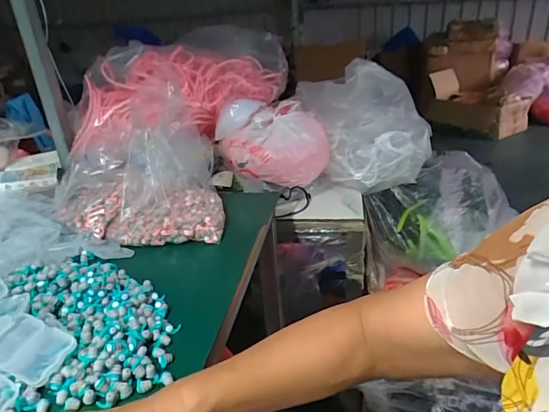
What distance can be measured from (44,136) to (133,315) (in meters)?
0.70

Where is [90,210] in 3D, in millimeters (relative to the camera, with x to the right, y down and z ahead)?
(-316, 8, 689)

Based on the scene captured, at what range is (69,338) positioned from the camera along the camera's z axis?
43.6 centimetres

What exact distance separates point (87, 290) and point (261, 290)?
518mm

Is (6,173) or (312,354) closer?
(312,354)

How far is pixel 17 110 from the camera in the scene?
69.05 inches

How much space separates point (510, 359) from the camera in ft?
0.85

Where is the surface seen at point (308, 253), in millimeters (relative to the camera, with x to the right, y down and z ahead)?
(78, 109, 921)

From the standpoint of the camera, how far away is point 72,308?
50.4 cm

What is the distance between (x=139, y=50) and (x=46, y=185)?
1.279 ft

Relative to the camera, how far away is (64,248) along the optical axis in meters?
0.64

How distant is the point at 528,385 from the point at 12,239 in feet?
2.30

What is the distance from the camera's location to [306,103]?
1.00 m

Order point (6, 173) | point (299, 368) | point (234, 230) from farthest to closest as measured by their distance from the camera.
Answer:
point (6, 173) → point (234, 230) → point (299, 368)

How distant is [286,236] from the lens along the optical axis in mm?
903

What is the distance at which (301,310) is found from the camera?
5.401ft

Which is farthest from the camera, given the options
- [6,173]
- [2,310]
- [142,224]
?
[6,173]

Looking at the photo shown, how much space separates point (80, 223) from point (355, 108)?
69.0 cm

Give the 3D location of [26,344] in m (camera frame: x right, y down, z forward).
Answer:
(-0.266, 0.149, 0.431)

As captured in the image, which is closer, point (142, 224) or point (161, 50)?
point (142, 224)

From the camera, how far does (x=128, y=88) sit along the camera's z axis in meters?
0.91

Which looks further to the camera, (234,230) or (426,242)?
(426,242)

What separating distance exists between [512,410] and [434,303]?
8.1 centimetres
